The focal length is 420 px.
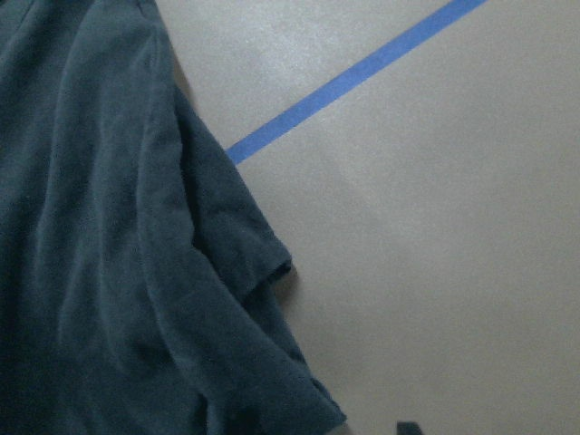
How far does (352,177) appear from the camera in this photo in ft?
0.627

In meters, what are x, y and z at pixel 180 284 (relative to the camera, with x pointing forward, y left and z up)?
(0.163, 0.043, -0.026)

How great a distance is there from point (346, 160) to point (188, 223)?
77 millimetres

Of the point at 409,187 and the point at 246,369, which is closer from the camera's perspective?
the point at 246,369

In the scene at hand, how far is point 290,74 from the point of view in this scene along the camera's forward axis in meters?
0.207

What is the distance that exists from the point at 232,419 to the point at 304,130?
0.127 m

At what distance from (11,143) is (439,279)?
0.220 m

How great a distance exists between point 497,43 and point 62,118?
21.2cm

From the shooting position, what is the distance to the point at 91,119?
20.6cm

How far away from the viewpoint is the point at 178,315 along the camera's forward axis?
0.161m

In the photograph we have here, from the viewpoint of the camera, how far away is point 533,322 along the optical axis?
16.6 centimetres

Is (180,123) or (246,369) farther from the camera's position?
(180,123)

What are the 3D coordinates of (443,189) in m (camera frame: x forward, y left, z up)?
(0.183, -0.067, 0.012)

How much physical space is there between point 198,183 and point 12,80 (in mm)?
127

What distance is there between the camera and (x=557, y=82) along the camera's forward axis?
0.606ft

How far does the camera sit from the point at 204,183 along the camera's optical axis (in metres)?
0.181

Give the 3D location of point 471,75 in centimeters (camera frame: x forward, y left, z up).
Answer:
(19.3, -8.3, 6.5)

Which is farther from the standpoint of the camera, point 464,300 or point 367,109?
point 367,109

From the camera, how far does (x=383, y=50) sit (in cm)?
20.3

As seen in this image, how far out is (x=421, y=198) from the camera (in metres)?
0.184

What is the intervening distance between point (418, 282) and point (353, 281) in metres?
0.027
